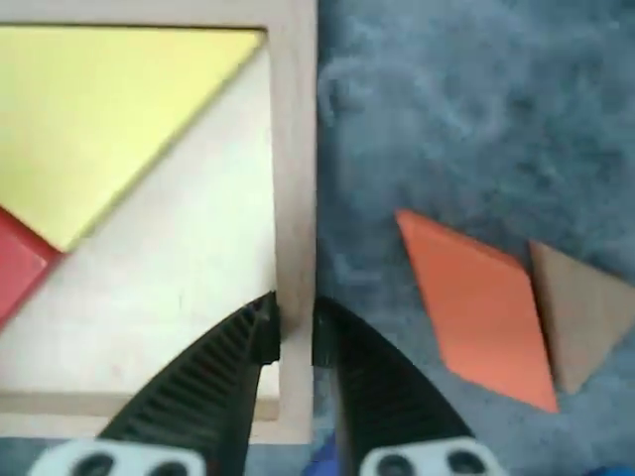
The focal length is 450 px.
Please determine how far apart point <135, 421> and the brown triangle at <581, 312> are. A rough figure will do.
I get 107 mm.

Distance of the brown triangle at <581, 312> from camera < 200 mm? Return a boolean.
true

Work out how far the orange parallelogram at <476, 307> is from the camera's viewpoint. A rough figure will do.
115 mm from the camera.

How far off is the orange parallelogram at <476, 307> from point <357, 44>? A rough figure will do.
The distance is about 70 mm.

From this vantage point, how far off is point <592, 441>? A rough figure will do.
Approximately 143 mm.

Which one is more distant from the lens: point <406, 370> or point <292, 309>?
Point <292, 309> is deeper.

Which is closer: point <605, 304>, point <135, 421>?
Point <135, 421> sits closer.

